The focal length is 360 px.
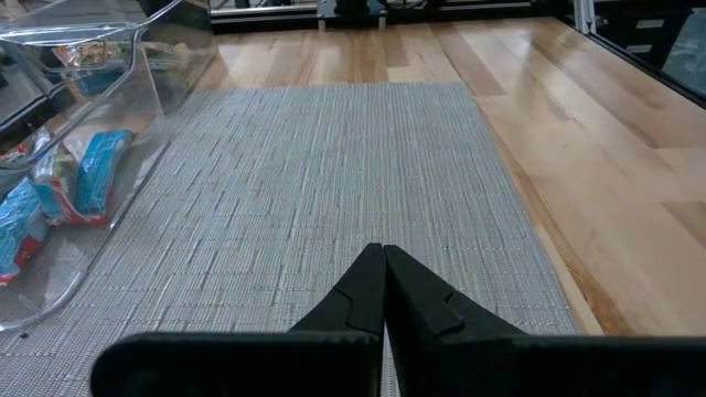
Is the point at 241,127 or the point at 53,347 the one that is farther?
the point at 241,127

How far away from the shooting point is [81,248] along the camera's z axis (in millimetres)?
260

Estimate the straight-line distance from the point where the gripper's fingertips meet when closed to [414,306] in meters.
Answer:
0.039

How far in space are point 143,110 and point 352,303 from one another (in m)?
0.442

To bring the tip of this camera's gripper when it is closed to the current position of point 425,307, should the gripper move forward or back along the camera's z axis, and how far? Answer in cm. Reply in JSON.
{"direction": "back", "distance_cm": 4.1}

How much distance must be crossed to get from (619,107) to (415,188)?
27.7cm

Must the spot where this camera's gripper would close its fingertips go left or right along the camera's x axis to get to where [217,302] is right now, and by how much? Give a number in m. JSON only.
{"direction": "left", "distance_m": 0.095}

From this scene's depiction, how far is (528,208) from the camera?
0.874 feet

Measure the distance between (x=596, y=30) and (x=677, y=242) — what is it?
52.1 centimetres

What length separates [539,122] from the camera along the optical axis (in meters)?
0.368

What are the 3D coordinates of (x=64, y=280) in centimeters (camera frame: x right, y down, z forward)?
(-19.7, 5.3, 23.8)

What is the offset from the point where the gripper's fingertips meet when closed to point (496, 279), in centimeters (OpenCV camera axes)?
(7.8, 2.9, 11.2)

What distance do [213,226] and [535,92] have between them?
38.8 centimetres

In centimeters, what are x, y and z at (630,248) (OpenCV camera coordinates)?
(18.1, 3.1, 23.3)

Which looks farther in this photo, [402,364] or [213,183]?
[213,183]

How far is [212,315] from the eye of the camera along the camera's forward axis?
21.3 centimetres

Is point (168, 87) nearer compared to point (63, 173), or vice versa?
point (63, 173)

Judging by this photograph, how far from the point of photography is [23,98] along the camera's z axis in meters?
0.424

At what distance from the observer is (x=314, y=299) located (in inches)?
8.60

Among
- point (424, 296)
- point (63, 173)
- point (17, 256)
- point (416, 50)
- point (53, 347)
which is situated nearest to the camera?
point (424, 296)

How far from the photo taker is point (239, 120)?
39.7cm

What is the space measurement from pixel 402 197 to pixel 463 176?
0.192 ft

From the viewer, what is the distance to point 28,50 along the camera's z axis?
0.350m

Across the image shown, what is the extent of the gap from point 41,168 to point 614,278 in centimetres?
41.2

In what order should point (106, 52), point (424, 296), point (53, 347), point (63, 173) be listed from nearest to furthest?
point (424, 296), point (53, 347), point (63, 173), point (106, 52)

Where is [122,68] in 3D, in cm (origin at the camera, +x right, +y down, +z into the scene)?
(-23.5, -13.5, 35.7)

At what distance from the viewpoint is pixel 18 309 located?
0.222 metres
